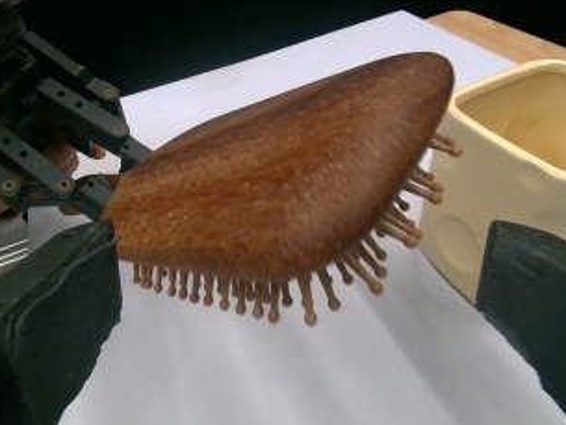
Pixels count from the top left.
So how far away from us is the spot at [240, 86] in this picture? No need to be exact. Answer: around 0.45 metres
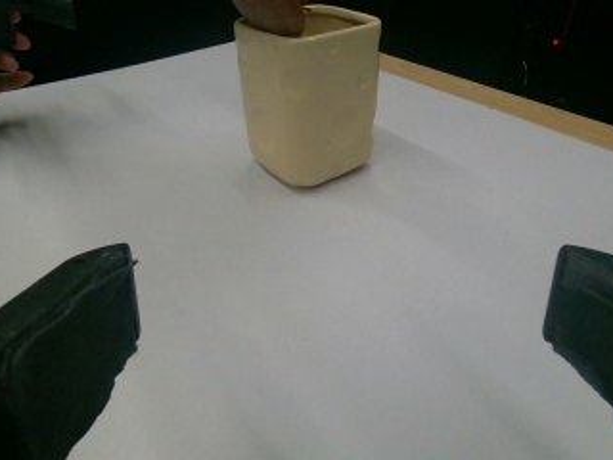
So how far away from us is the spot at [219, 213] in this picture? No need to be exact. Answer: around 0.30 metres
